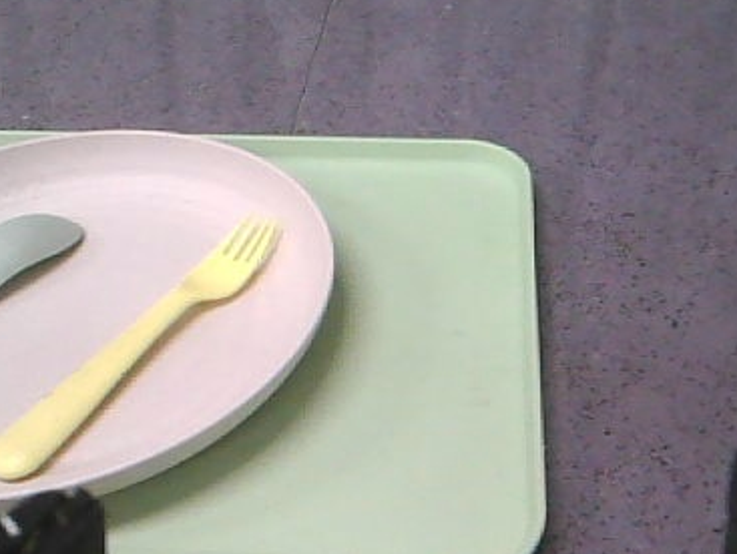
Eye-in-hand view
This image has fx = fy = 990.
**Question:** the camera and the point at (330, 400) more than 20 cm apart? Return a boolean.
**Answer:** true

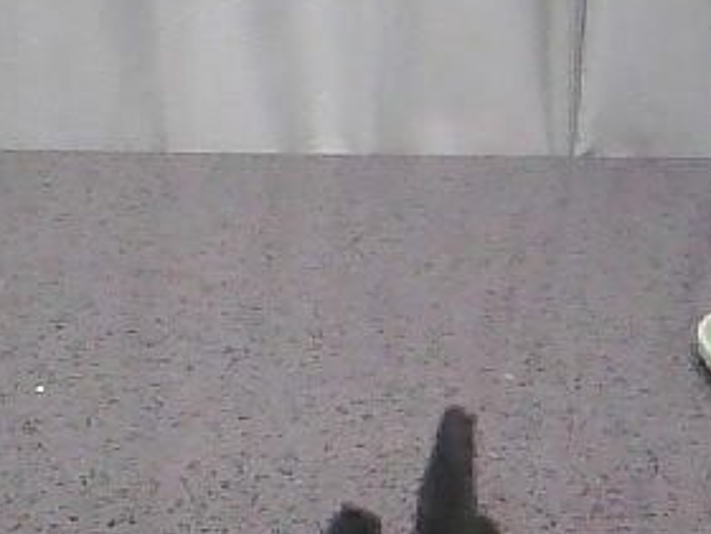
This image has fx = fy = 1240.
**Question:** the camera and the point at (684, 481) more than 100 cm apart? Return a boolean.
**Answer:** false

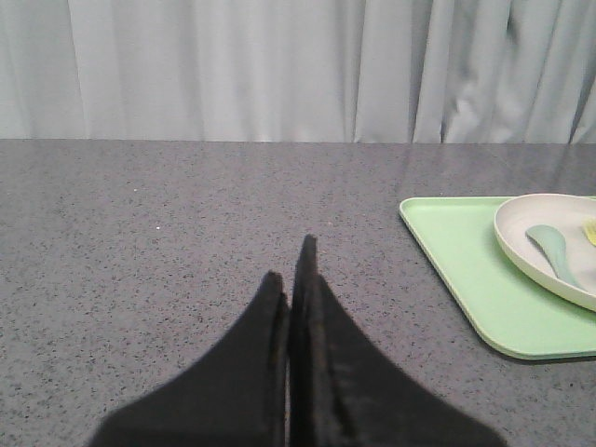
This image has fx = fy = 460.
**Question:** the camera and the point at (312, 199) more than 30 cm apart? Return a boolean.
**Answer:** true

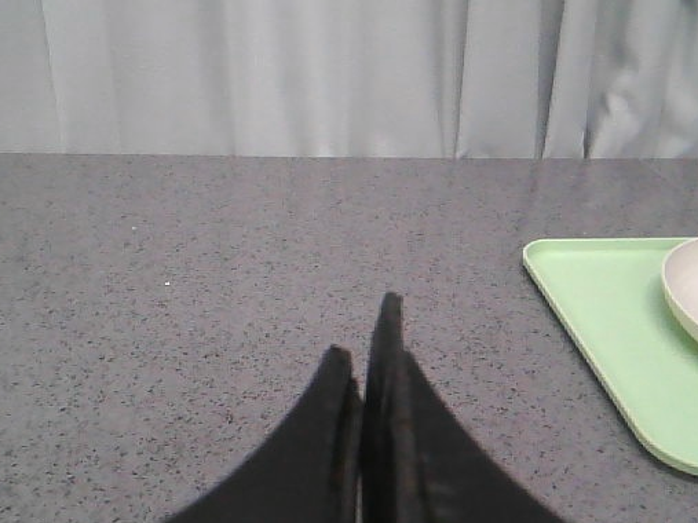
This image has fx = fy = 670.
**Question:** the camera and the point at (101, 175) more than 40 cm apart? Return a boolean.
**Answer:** true

